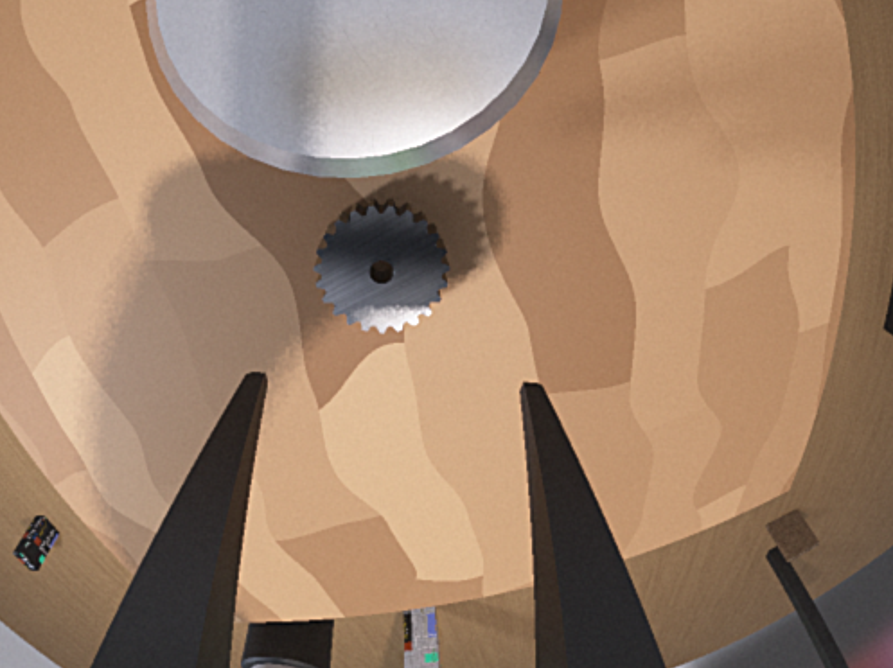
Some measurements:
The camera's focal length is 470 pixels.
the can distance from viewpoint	6.4 cm
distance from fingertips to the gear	7.3 cm
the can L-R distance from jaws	0.7 cm to the left
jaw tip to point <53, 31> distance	21.3 cm
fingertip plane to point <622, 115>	11.0 cm
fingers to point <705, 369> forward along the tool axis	6.7 cm
